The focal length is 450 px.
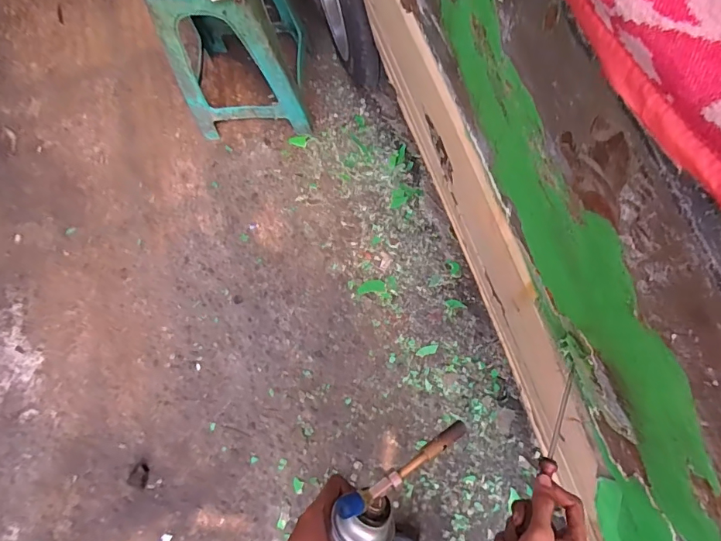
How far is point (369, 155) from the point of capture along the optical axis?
134.2 centimetres

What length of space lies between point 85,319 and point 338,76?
1018mm

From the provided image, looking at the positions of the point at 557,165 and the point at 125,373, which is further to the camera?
the point at 125,373

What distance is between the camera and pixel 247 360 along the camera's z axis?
1.221 m

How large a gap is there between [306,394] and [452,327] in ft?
1.372

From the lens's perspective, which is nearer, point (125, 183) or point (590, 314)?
point (590, 314)

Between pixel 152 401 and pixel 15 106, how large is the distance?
1.017 metres

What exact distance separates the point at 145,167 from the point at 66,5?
0.685 m

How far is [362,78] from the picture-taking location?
1239mm

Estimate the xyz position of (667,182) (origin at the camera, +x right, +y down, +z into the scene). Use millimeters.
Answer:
(207, -59, 284)

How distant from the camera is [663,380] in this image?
355 millimetres

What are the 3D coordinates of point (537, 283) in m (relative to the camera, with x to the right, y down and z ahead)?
(0.226, 0.016, 0.554)

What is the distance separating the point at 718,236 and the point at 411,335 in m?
0.951

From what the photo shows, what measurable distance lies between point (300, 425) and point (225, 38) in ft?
3.826

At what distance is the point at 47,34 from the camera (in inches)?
61.22

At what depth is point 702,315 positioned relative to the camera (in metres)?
0.289

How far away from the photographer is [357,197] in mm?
1306

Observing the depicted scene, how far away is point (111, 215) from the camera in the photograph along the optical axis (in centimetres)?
136.5

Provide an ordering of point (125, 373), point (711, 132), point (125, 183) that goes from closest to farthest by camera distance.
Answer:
point (711, 132) → point (125, 373) → point (125, 183)

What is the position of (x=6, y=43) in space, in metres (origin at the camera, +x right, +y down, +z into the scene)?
(-1.115, -0.722, 1.558)

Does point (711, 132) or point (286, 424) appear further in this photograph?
point (286, 424)

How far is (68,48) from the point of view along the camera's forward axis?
1533 millimetres

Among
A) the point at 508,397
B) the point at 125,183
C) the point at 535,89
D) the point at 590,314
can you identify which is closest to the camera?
the point at 535,89
